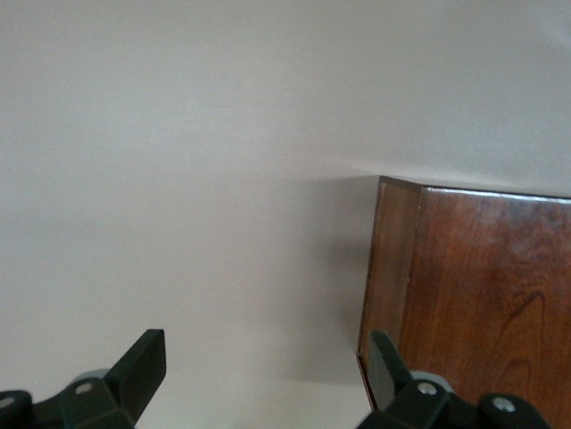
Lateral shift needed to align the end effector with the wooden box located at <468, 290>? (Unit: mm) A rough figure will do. right: 225
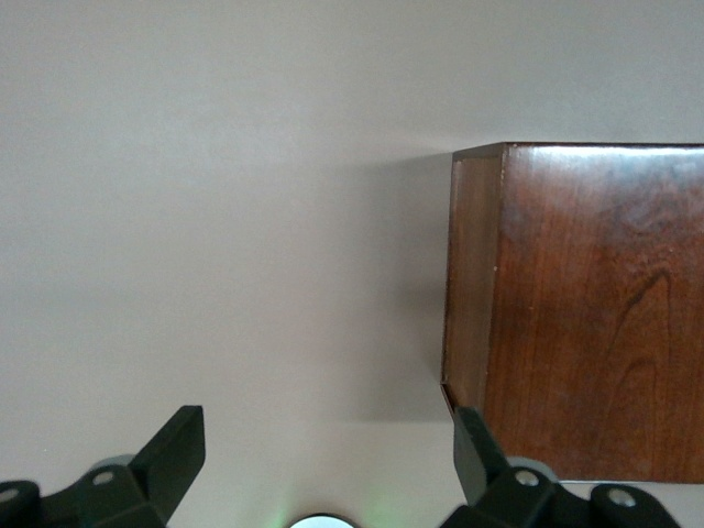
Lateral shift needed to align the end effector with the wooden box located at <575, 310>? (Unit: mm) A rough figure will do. right: 219
